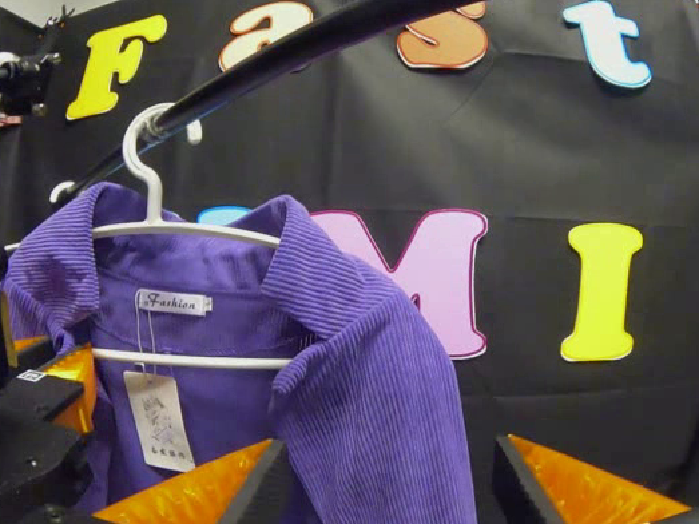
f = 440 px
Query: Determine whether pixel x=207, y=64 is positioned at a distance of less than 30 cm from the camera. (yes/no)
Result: no
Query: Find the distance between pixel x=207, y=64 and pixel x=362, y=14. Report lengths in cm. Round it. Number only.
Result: 85
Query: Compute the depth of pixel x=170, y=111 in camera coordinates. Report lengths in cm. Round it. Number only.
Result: 24
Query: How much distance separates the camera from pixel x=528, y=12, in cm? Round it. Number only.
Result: 73
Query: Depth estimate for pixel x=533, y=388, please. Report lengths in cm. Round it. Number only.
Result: 67
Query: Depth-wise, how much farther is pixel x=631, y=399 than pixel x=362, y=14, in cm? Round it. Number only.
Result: 51
